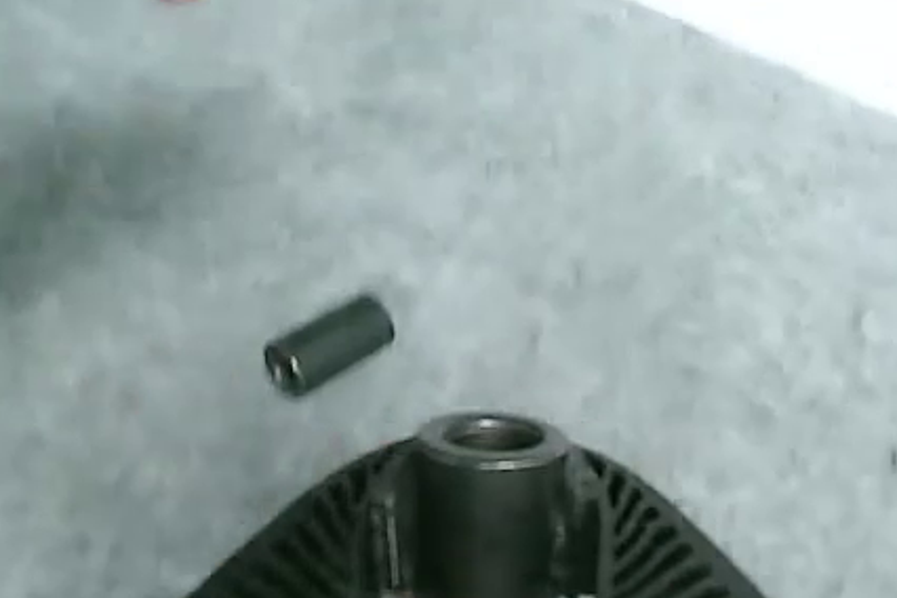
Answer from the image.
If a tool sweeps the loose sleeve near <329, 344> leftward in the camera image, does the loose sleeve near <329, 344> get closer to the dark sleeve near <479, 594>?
no
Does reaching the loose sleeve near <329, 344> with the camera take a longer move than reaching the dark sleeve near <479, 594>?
yes
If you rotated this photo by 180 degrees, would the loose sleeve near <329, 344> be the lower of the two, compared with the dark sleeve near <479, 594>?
yes
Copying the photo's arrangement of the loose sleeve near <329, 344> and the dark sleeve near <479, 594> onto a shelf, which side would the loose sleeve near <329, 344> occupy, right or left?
left
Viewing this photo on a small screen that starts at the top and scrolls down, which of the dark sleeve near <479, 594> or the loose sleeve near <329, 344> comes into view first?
the loose sleeve
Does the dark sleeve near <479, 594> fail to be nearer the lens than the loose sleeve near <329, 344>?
no
